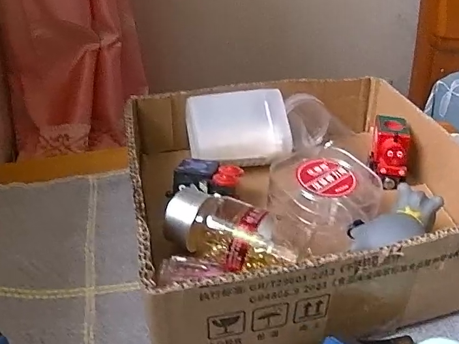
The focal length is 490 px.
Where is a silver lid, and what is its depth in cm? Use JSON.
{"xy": [184, 206], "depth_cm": 31.2}
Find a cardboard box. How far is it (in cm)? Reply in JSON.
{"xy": [256, 318], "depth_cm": 25.2}
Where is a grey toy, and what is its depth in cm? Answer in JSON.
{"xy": [412, 215], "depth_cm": 29.7}
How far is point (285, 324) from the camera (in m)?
0.259
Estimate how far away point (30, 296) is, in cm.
33.5
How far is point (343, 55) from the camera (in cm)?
111.7
